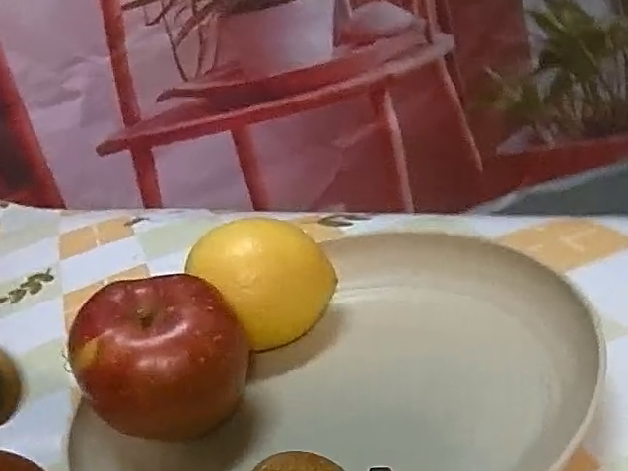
Seen from the camera, the large brownish apple @ <161, 351> lies at a depth of 10 inches.
As the crow flies, the beige plate @ <456, 365> to the large brownish apple @ <161, 351> is 4 inches.
In this image, the depth of the lemon @ <264, 266> is roughly 11 inches.
